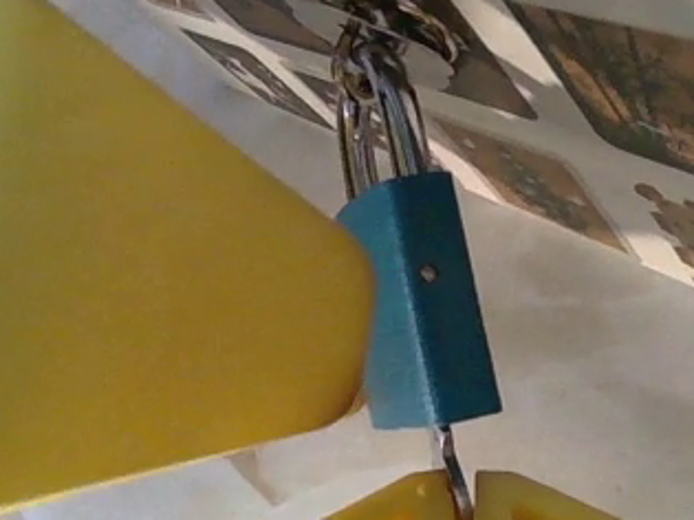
1. Along the viewing direction, how far away is point x=175, y=499 in m?
Around 0.157 metres.
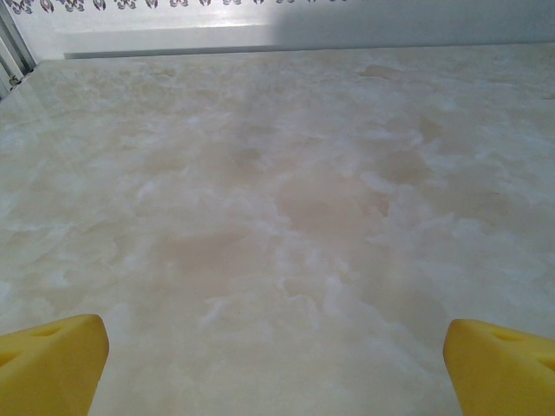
2. Along the viewing direction, how far away is point x=305, y=266 in m?
Around 0.187 metres.
